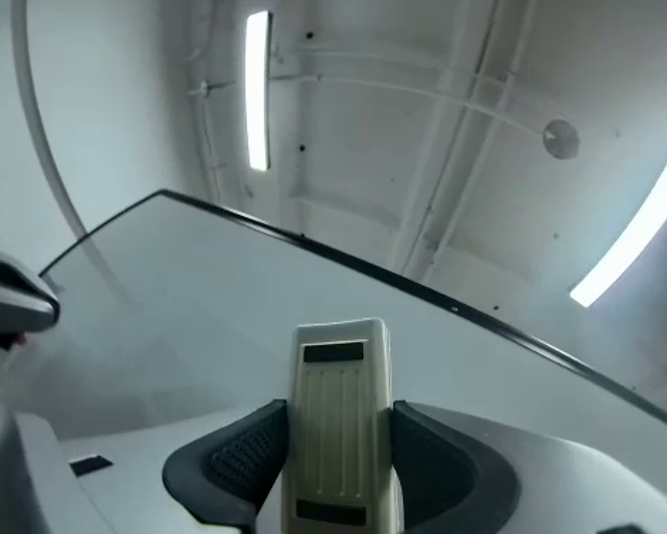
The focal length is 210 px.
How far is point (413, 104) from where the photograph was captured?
1.39m

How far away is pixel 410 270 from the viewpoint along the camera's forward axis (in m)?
2.17

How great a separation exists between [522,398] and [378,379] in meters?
0.16

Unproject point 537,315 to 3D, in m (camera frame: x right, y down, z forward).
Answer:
(2.240, 0.477, 1.742)

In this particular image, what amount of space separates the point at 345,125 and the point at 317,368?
2.06 meters

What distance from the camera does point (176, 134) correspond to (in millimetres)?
2000

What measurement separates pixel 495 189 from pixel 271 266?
1936mm

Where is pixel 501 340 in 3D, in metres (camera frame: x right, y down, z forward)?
(0.171, 0.070, 0.172)

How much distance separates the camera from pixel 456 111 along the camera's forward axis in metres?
1.19

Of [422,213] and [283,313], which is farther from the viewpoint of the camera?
[422,213]

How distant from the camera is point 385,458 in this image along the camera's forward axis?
7.0cm

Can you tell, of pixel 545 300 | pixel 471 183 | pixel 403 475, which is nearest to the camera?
pixel 403 475

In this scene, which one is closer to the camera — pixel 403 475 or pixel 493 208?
pixel 403 475

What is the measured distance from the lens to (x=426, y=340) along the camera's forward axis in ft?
0.57

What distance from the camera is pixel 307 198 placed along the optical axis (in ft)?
7.64

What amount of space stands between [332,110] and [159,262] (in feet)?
6.42

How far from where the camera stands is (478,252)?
5.922 ft

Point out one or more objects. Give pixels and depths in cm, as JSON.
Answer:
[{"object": "eraser", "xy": [339, 394], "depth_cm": 8.7}]
